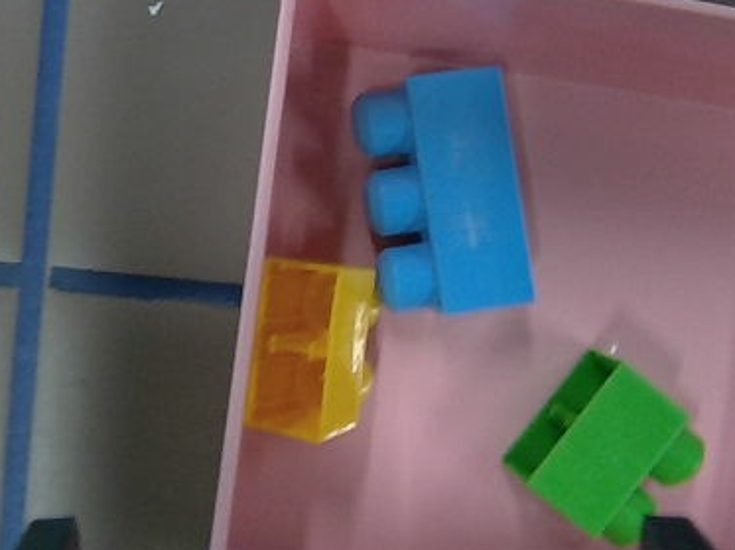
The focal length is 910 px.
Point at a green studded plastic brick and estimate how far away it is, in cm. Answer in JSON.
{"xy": [607, 434], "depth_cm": 35.5}
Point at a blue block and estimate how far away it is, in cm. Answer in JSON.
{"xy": [454, 198], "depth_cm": 35.1}
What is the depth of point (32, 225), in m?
0.37
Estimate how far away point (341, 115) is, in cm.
38.0
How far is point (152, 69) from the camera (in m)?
0.38
